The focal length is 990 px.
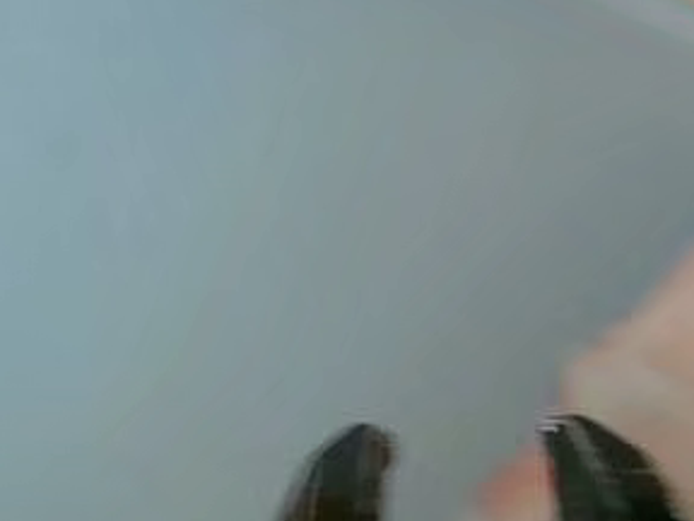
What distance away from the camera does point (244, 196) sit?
32.2 centimetres

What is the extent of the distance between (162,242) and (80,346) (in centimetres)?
4.3

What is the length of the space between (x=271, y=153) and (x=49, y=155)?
0.075m

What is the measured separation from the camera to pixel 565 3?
11.27 inches

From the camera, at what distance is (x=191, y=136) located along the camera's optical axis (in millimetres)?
327

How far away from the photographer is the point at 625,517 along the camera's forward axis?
8.8 centimetres

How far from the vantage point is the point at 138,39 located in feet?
1.089

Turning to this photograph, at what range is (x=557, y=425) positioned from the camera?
4.19 inches

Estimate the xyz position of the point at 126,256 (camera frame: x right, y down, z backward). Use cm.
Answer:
(-7.1, -0.1, -32.8)

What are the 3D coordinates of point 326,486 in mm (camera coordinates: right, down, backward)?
(-2, 22, -95)

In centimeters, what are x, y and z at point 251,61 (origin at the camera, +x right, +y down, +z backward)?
(-3.0, -6.3, -32.3)

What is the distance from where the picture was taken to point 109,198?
0.330 metres

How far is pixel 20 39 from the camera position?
13.31 inches

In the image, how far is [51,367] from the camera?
32.7cm
